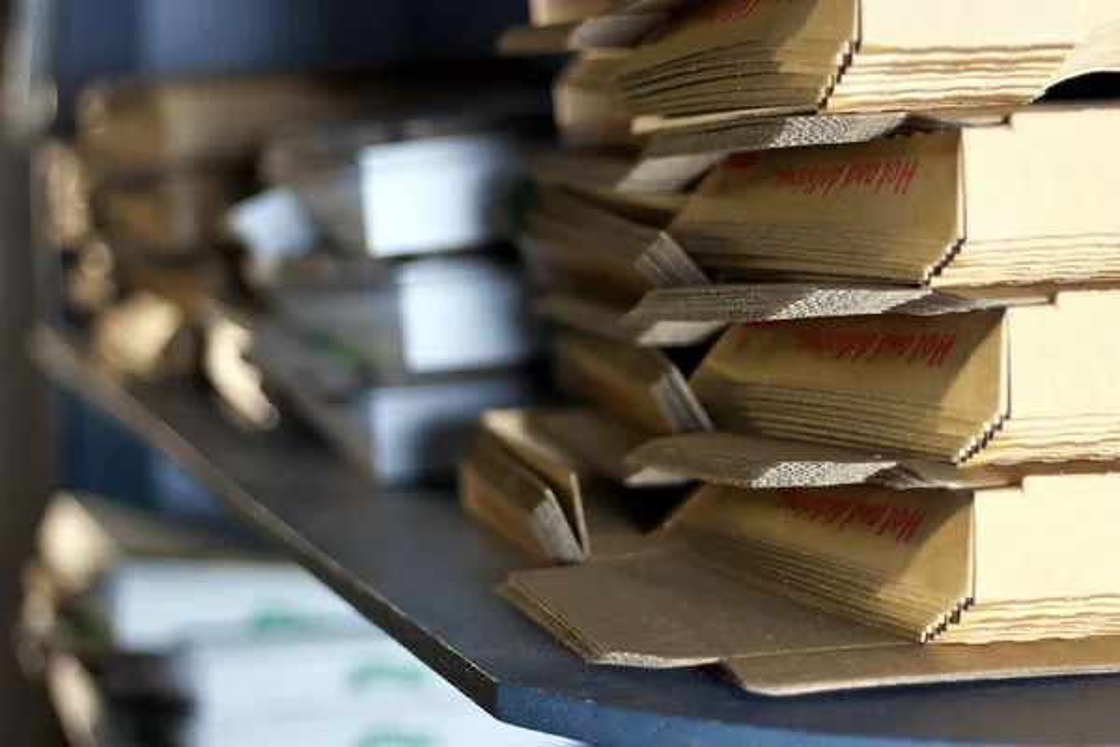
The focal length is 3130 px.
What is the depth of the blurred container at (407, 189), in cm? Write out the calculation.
Endpoints: (262, 177), (521, 165)
Physical span ~ 13.5 cm
Span in the image = sqrt((521 - 262)**2 + (177 - 165)**2) = 259 px
Depth = focal length * physical span / span in the image = 3130 * 13.5 / 259 = 163.1 cm
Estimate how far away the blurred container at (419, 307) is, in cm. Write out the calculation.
Endpoints: (277, 314), (529, 307)
Physical span ~ 13.3 cm
Span in the image = sqrt((529 - 277)**2 + (314 - 307)**2) = 252 px
Depth = focal length * physical span / span in the image = 3130 * 13.3 / 252 = 165.2 cm
